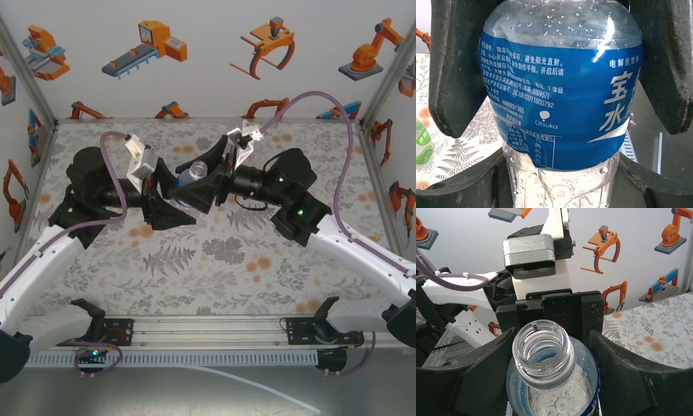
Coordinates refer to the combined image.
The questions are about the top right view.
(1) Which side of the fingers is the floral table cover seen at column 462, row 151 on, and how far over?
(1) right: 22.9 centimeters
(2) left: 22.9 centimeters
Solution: 2
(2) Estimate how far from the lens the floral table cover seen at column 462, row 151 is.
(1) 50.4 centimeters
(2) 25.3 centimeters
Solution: 1
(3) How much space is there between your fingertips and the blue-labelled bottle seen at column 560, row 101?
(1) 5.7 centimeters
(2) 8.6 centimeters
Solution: 2
